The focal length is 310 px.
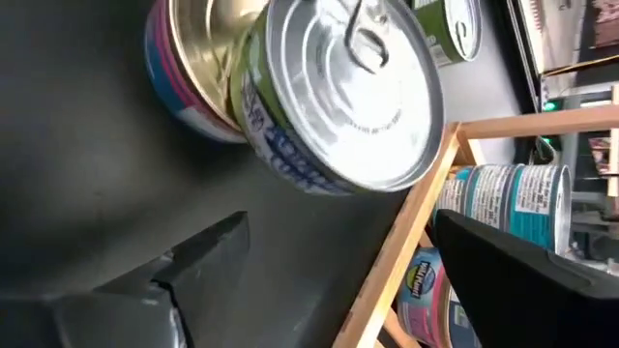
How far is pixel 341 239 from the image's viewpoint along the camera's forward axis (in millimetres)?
222

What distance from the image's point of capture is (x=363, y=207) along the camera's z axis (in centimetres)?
23.9

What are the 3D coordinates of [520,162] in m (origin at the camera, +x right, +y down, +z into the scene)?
(0.368, -0.017, 0.539)

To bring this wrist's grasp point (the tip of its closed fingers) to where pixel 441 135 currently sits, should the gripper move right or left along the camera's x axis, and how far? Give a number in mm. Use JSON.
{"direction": "right", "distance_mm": 46}

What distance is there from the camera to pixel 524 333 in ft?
0.219

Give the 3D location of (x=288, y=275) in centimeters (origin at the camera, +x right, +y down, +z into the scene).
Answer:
(-1.1, 6.1, 18.8)

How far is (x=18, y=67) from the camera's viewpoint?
0.351 feet

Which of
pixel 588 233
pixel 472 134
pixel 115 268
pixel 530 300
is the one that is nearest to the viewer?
pixel 530 300

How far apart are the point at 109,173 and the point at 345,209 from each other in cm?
14.9

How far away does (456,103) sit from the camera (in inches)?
13.98

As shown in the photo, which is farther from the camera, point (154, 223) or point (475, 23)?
point (475, 23)

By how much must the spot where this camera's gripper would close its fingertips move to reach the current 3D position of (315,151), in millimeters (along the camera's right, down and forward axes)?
(-8, -25, -18)

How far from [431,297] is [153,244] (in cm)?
20.1

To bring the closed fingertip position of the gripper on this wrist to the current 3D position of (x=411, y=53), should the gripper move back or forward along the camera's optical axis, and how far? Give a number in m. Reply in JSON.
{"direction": "forward", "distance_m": 0.020}

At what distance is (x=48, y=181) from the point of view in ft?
0.367

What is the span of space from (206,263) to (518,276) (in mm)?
70

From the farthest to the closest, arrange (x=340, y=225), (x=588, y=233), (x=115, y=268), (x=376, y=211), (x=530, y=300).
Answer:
(x=588, y=233)
(x=376, y=211)
(x=340, y=225)
(x=115, y=268)
(x=530, y=300)

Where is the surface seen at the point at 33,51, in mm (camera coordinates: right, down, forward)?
(-96, -42, 109)

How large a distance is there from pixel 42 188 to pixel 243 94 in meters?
0.080

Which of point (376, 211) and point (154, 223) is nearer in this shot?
point (154, 223)

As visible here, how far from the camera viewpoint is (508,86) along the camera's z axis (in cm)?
49.3

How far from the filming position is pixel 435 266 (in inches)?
9.85

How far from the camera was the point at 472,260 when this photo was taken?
0.277 feet

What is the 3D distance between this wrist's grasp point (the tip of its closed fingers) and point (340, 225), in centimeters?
11.4

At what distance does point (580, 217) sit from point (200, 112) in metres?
3.815

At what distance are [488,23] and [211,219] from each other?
1.569 feet

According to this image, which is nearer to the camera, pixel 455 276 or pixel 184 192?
pixel 455 276
